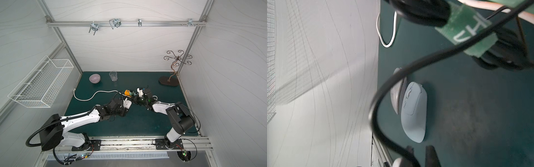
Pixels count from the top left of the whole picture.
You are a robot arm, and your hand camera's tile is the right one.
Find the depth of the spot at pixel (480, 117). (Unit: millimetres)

196

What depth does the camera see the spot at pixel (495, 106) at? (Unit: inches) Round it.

7

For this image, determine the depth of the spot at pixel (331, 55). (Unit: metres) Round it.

0.64

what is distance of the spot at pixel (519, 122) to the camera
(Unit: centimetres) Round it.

15

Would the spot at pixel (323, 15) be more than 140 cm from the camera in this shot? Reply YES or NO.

NO

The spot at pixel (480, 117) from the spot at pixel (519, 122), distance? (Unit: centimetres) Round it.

5

